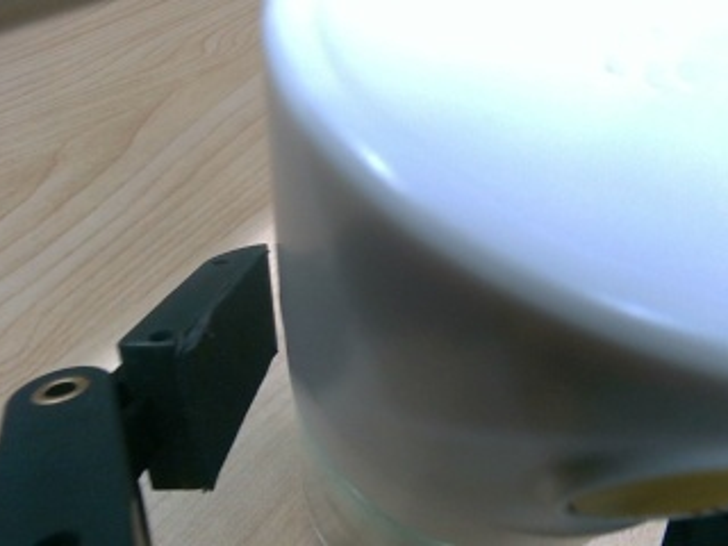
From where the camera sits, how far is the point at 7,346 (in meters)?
0.14

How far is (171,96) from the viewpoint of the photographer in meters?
0.20

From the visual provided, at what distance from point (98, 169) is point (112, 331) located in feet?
0.21

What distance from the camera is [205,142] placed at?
7.48 inches

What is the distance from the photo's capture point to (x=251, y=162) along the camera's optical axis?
0.612 ft

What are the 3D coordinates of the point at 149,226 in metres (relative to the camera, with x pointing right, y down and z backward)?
(-0.069, -0.015, -0.166)

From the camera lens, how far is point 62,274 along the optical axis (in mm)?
153

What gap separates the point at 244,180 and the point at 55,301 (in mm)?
69

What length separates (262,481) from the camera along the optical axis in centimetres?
12.6

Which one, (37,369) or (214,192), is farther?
(214,192)

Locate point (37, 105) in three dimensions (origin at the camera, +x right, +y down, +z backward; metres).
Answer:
(-0.119, -0.062, -0.193)

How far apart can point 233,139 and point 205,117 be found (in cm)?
1.7

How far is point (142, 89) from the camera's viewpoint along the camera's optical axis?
0.20m

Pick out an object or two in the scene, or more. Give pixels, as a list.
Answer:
- white-lidded jar (565, 260)

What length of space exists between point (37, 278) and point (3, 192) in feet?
0.12

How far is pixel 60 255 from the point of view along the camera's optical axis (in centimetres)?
15.6

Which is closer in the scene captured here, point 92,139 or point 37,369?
point 37,369
